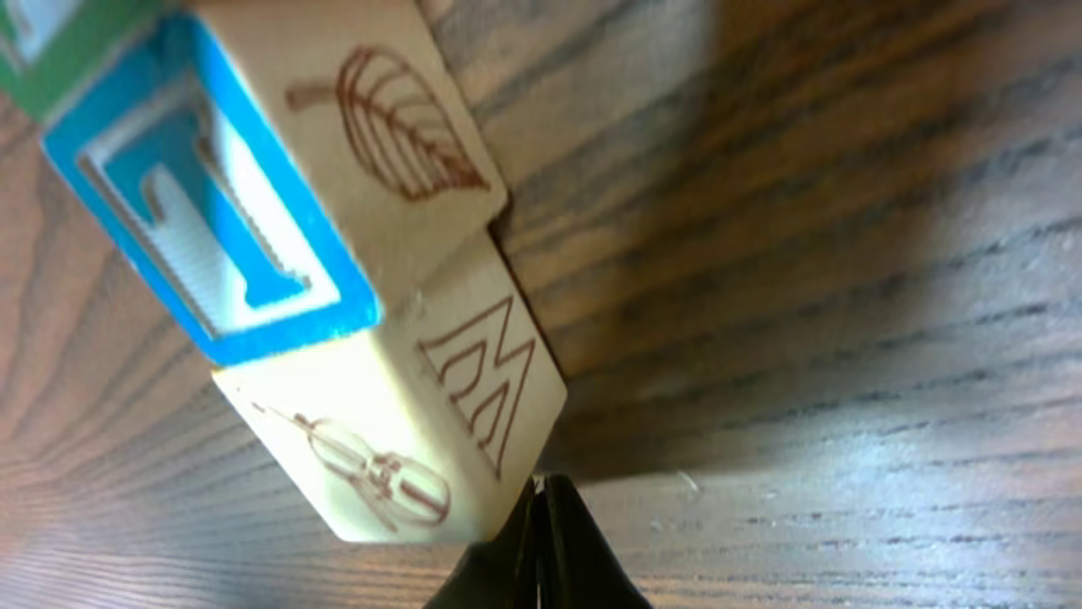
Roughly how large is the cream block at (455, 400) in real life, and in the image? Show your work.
Actual size ≈ 3.9 cm
Edges: (296, 483), (549, 353)
Apparent size = √((549 - 296)² + (483 - 353)²) = 284 px
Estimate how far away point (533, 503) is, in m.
0.079
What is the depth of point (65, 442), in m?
0.178
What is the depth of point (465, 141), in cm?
6.9
